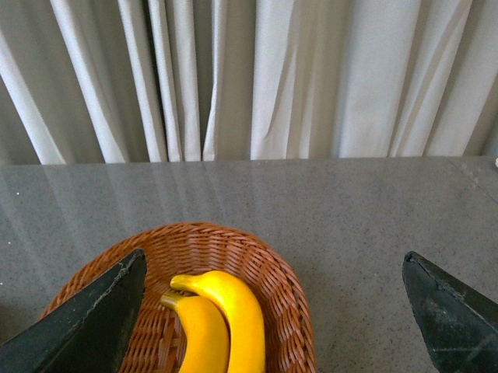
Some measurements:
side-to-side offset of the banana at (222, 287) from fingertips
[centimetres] left: 3.6 centimetres
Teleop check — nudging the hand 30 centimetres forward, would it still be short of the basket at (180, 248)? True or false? false
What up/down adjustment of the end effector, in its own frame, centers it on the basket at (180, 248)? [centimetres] down: 18.0 centimetres
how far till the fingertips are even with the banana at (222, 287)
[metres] around 0.151 metres
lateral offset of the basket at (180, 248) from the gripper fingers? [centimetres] left: 9.1 centimetres
